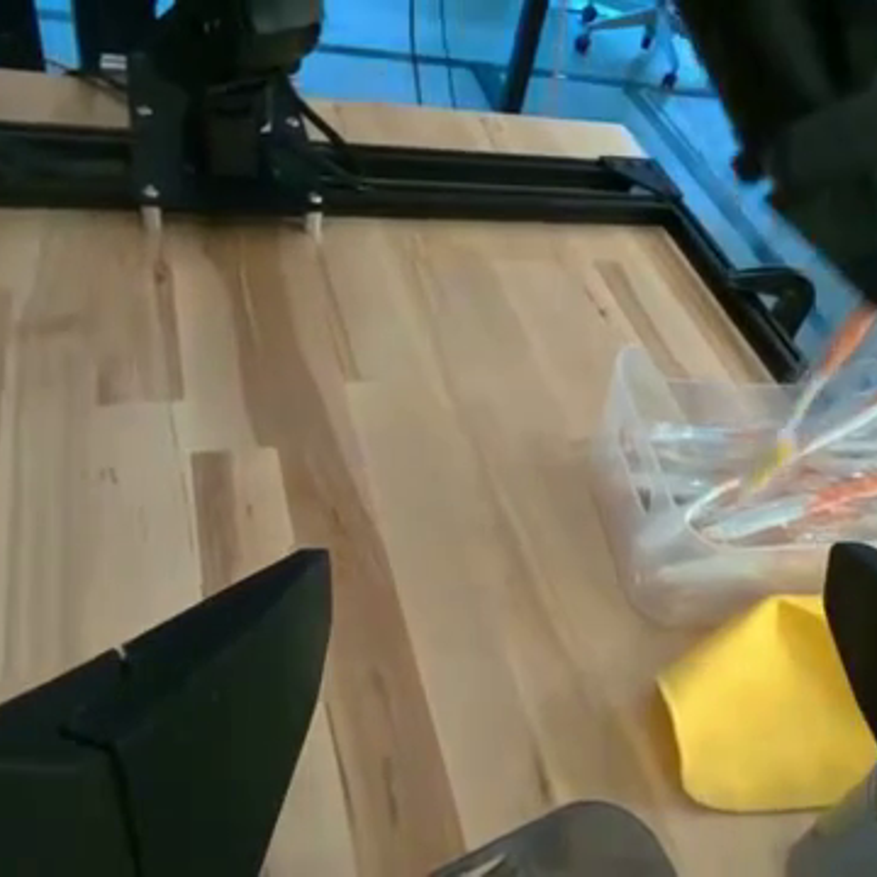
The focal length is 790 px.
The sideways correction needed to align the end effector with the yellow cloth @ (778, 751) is 11 cm to the right.
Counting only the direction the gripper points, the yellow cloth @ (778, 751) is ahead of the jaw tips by 20 cm.
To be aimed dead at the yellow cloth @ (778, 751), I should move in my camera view down.
